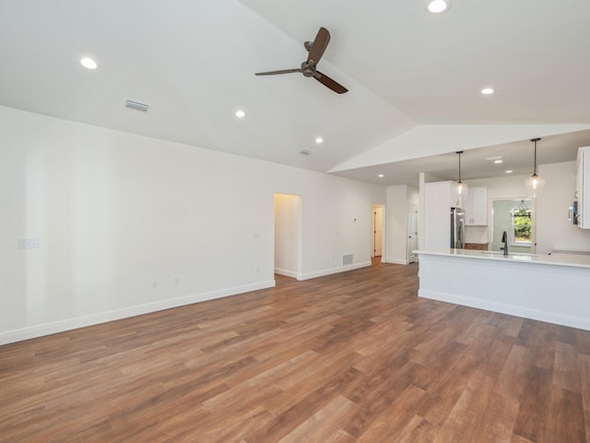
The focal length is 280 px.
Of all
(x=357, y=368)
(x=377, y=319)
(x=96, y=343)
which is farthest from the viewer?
(x=377, y=319)

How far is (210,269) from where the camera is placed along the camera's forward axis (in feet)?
17.3

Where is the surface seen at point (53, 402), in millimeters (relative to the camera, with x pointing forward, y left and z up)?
(2379, 1972, -1485)

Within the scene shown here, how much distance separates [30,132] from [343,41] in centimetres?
394

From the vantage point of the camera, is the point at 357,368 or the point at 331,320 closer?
the point at 357,368

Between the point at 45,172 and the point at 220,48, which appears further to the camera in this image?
the point at 45,172

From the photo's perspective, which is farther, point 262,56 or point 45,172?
point 45,172

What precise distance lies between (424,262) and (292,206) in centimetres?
341

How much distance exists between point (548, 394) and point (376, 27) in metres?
3.48

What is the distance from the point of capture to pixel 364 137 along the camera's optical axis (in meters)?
5.53

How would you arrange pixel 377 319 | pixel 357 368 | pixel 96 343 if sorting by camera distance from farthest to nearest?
pixel 377 319, pixel 96 343, pixel 357 368

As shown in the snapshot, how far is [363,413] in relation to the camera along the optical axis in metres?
2.14

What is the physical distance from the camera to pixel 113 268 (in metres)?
4.26

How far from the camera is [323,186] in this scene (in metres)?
7.37

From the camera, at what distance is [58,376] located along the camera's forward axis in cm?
277

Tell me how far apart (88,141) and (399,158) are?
5.29m

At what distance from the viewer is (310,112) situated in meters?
4.39

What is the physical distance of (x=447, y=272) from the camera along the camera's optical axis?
498 centimetres

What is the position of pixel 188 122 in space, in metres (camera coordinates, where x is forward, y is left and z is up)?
(4.25, 1.58, 1.48)

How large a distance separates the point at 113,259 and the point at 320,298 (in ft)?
11.3

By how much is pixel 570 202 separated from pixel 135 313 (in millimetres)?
8446

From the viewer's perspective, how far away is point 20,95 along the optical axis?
3.33 meters

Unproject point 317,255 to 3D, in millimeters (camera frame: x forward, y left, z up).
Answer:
(7293, -597, -884)
